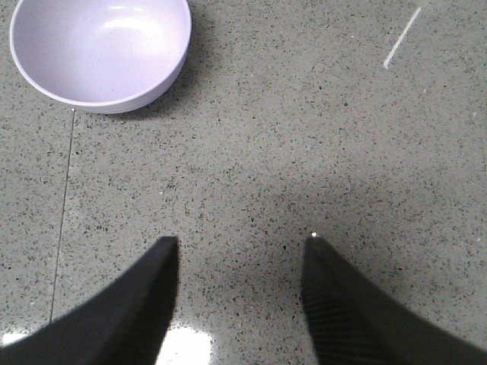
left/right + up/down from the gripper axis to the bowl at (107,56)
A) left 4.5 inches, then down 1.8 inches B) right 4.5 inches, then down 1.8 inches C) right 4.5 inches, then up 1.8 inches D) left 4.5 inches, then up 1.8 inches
D
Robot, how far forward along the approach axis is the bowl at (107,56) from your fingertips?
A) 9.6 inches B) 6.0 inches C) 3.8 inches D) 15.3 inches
A
